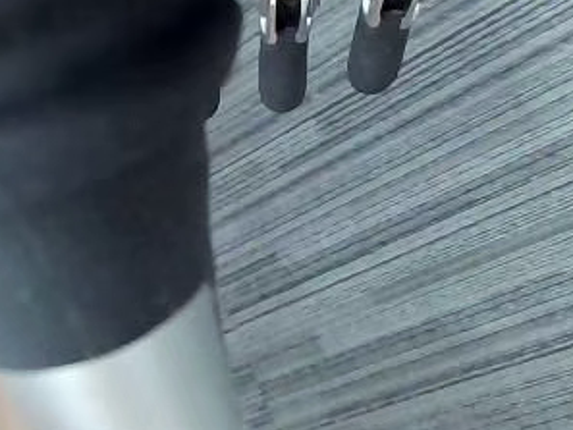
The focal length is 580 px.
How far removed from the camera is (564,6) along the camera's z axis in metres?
0.570

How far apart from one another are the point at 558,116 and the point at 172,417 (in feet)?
1.921

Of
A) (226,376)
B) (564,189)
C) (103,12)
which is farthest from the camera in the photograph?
(564,189)

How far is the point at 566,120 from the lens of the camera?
572 millimetres

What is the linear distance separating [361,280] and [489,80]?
0.232 metres

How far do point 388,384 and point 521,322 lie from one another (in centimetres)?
14.4

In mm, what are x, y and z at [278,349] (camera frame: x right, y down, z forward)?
(-11, 155, 672)

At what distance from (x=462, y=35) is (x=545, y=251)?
0.220m

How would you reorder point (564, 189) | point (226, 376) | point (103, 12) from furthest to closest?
point (564, 189)
point (226, 376)
point (103, 12)

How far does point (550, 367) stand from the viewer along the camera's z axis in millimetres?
581

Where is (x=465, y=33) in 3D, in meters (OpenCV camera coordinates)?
(0.169, -0.174, 0.598)

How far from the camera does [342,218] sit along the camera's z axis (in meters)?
0.643

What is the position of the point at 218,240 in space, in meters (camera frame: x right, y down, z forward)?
(-0.082, 0.030, 0.695)

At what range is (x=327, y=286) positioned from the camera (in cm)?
65.2

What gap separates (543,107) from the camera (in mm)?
578

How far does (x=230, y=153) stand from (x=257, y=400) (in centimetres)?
29.2

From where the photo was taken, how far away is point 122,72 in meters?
0.044

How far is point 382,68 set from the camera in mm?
184

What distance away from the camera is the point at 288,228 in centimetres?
66.4

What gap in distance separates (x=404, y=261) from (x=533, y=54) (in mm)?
225

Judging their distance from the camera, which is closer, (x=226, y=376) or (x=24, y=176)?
(x=24, y=176)

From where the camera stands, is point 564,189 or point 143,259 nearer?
point 143,259

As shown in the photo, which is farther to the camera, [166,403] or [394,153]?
[394,153]
